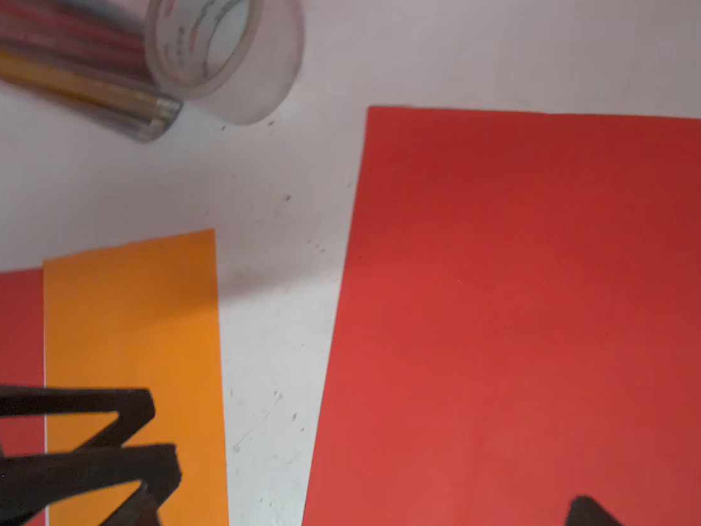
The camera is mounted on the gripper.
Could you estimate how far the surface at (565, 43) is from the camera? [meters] 0.225 m
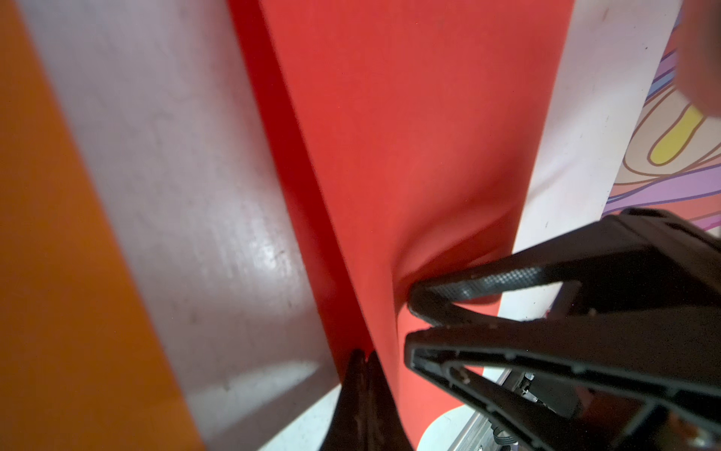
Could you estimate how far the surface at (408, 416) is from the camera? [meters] 0.144 m
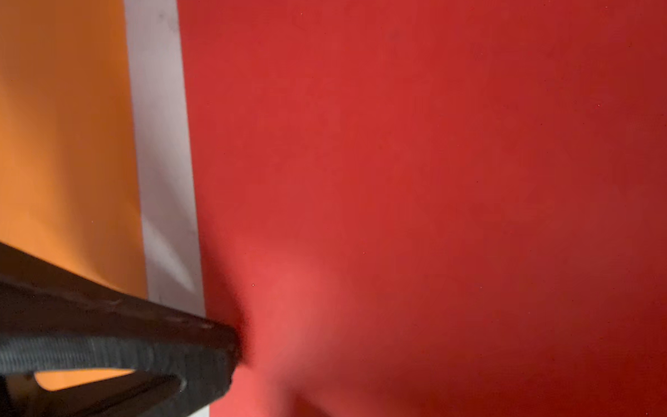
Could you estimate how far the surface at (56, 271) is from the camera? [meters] 0.089 m
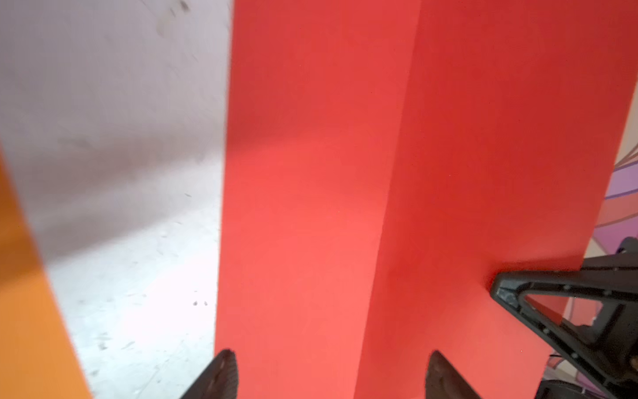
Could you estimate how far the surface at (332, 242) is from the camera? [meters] 0.189 m
